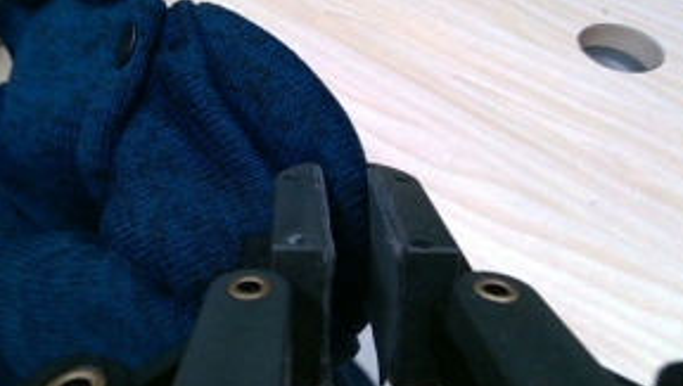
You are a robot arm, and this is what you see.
straight-line distance the garment @ (181, 155) to the spot at pixel (392, 148) = 18 cm
the garment @ (181, 155) depth estimate = 10 cm
the spot at pixel (8, 140) depth (from camera) = 11 cm
